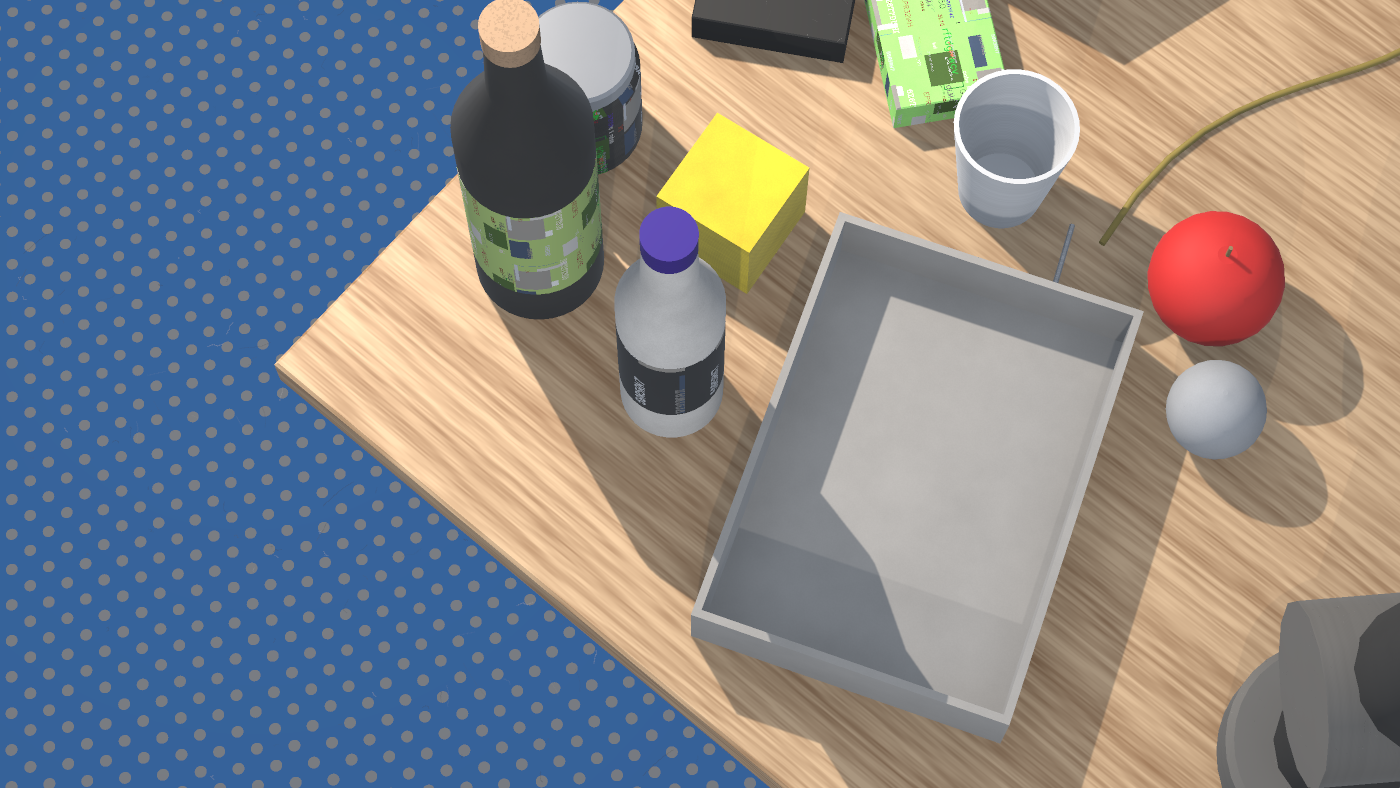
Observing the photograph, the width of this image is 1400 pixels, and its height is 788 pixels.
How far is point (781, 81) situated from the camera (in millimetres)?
1660

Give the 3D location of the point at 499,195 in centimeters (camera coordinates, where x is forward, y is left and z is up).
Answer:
(144.2, 10.6, 10.5)

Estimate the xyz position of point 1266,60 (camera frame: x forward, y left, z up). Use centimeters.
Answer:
(166.6, -34.5, 20.3)

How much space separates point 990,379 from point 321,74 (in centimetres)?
115.8

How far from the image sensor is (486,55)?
53.05 inches

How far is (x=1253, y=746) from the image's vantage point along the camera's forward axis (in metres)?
1.488

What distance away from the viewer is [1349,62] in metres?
1.666

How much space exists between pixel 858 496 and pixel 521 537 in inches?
7.66

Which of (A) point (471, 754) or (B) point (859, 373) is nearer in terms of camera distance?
(B) point (859, 373)

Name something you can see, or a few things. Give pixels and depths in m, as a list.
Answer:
- ball [1216, 409]: 1.532 m
- tray [917, 477]: 1.573 m

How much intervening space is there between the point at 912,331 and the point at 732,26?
0.711 ft

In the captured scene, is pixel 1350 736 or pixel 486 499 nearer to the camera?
pixel 1350 736

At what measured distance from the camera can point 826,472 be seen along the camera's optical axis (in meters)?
1.573

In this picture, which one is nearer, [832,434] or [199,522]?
[832,434]

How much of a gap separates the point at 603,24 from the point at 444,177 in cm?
100.3

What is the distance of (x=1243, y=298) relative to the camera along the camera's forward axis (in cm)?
154.4

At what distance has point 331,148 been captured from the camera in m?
2.555

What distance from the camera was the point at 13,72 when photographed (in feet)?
8.467
